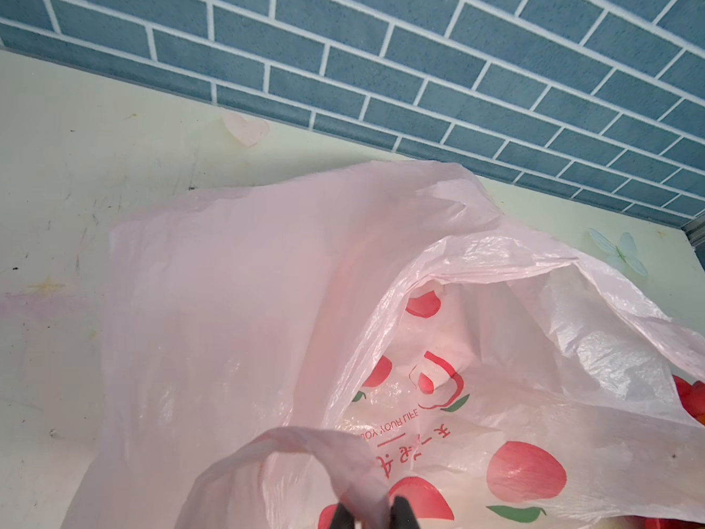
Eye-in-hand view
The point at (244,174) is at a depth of forty-three centimetres.
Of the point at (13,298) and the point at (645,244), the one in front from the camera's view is the point at (13,298).
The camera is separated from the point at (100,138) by forty centimetres.
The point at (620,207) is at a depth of sixty-seven centimetres.
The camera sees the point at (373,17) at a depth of forty-two centimetres.
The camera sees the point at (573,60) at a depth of forty-five centimetres.
